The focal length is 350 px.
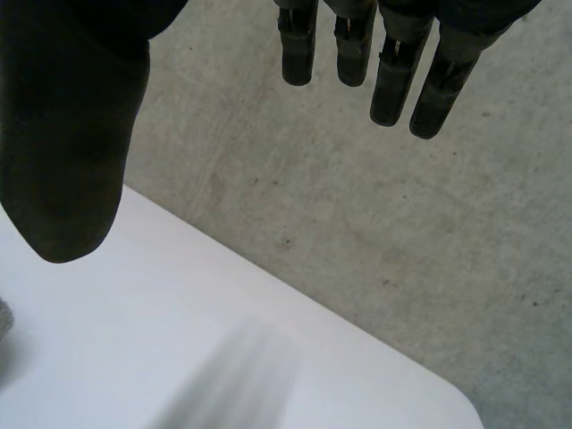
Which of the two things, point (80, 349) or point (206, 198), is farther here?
point (206, 198)

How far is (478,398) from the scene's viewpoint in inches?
25.74

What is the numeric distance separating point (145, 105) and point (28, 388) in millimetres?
572

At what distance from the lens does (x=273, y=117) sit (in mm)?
665

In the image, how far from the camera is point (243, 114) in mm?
678

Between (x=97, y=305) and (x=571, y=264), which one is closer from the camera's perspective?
(x=97, y=305)

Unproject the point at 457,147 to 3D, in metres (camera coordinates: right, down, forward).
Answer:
(0.296, -0.108, 0.596)

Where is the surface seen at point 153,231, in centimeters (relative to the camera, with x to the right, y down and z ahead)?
(-23.7, 3.6, 64.3)

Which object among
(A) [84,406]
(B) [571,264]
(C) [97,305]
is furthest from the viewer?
(B) [571,264]

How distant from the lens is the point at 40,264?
0.434 m

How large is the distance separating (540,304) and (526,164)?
0.244 meters

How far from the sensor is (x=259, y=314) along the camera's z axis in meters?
0.559

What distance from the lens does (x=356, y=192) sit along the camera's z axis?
2.128ft

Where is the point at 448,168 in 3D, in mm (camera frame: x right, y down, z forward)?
(285, -74, 604)

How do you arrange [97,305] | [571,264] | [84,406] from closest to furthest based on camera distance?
[84,406]
[97,305]
[571,264]

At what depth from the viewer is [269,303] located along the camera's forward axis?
1.983ft

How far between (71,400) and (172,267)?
0.275 metres

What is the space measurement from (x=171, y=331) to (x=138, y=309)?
5.1cm

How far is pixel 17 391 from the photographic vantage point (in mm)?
288

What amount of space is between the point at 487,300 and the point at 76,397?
24.82 inches

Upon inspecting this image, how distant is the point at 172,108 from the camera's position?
71.0 cm

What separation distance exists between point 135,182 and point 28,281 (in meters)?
0.388

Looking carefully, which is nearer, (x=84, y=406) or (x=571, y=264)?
(x=84, y=406)
